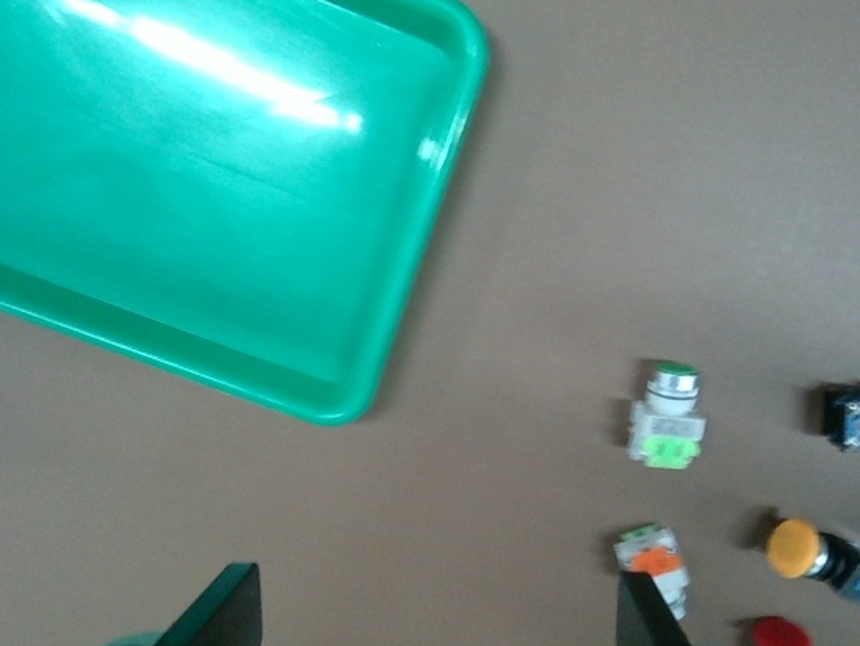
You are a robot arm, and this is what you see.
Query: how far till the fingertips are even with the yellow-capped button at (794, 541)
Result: About 0.230 m
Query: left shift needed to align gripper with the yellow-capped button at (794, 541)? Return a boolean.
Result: False
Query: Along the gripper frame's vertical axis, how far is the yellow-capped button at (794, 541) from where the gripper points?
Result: Down 0.068 m
